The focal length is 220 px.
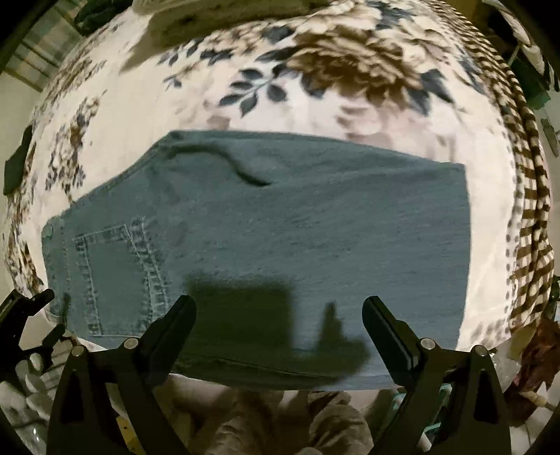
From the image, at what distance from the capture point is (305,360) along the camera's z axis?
188mm

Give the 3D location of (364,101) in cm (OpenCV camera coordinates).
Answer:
(9.9, -15.5, 19.8)

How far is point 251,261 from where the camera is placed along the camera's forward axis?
7.42 inches

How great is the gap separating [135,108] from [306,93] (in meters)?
0.261

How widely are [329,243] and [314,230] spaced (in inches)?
0.69

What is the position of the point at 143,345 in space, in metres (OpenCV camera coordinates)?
(-0.053, 0.042, 0.065)

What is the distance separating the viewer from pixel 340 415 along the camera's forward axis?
466 millimetres

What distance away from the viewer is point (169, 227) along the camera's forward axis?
175mm

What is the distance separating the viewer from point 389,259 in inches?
7.07

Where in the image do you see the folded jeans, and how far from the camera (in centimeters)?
(280, 224), 18.4 centimeters

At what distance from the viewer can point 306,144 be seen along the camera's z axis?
184mm

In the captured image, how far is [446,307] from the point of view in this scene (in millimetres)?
173

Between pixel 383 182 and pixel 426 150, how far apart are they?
0.088 meters

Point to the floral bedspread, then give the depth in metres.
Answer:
(315, 70), 0.207 metres

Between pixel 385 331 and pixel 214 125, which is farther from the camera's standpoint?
pixel 214 125

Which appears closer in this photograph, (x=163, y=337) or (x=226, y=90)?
(x=163, y=337)

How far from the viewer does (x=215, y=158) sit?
182mm

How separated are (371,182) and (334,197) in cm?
3.8
